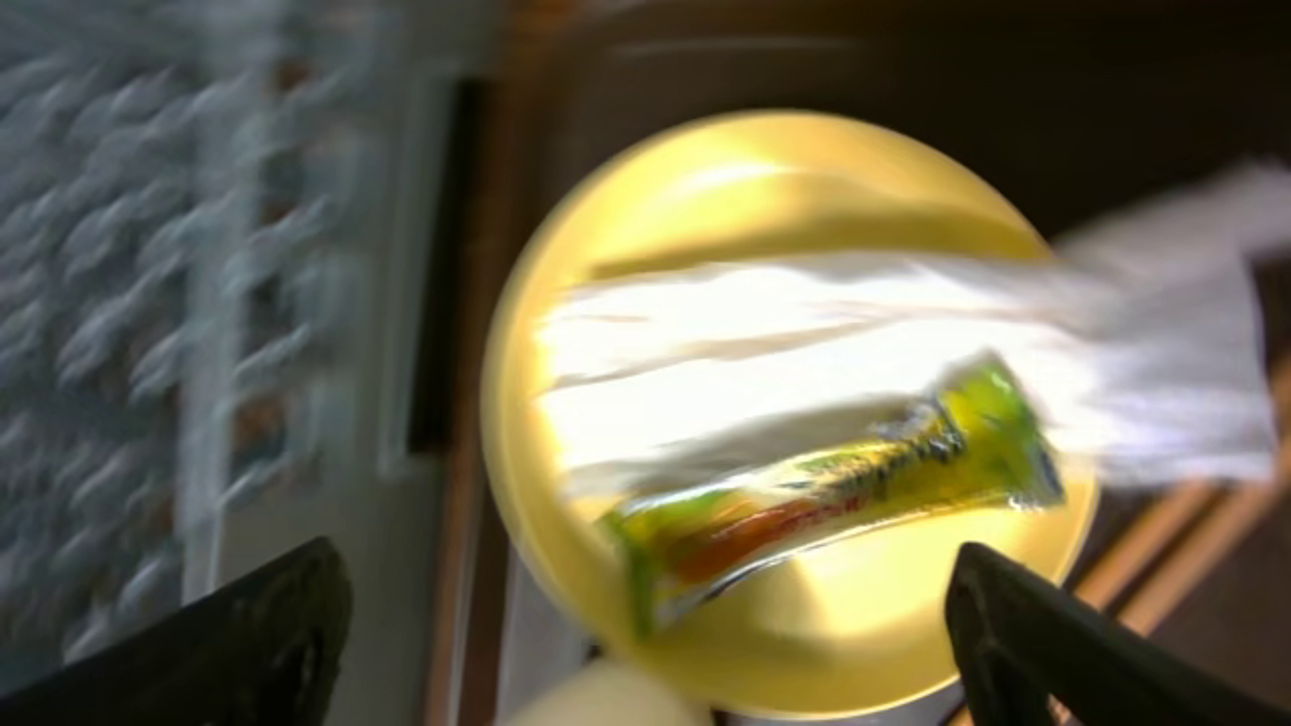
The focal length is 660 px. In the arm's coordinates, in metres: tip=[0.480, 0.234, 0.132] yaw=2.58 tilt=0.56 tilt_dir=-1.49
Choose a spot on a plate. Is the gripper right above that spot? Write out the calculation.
Plate: pixel (817, 644)
Spot straight below the gripper: (769, 477)
Error right in the image ~ 0.012 m
Error up in the image ~ -0.057 m
Image right, in the arm's axes = (cos(yaw), sin(yaw)) = (cos(2.58), sin(2.58)) = (-0.846, 0.533)
Image up, in the arm's axes = (-sin(yaw), cos(yaw)) = (-0.533, -0.846)
Move = error right * image right + error up * image up = 0.012 * (-0.846, 0.533) + (-0.057) * (-0.533, -0.846) = (0.020, 0.055) m
Goal = tip + move = (0.480, 0.234) + (0.020, 0.055) = (0.500, 0.289) m
Length of the move = sqrt(0.020**2 + 0.055**2) = 0.059 m
Lined up (within 0.02 m)? 0.059 >= 0.02, so no
